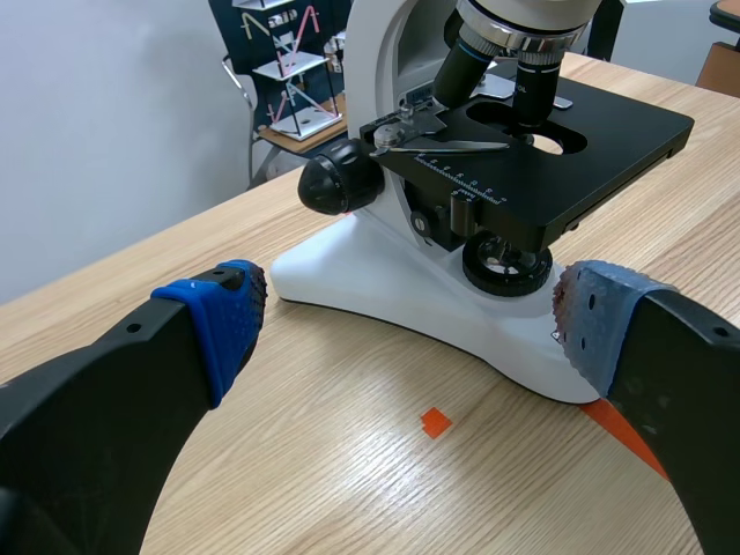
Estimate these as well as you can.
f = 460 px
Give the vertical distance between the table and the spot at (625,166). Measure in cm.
18.5
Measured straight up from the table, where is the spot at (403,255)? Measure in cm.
6.5
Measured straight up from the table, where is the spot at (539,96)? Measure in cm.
20.2
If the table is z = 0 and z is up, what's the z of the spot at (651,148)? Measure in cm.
18.5
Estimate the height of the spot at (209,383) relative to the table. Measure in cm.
23.4
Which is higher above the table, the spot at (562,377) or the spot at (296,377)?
spot at (562,377)
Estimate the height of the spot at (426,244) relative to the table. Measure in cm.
7.6
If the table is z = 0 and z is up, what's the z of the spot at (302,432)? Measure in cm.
0.0
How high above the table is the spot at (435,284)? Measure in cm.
6.3
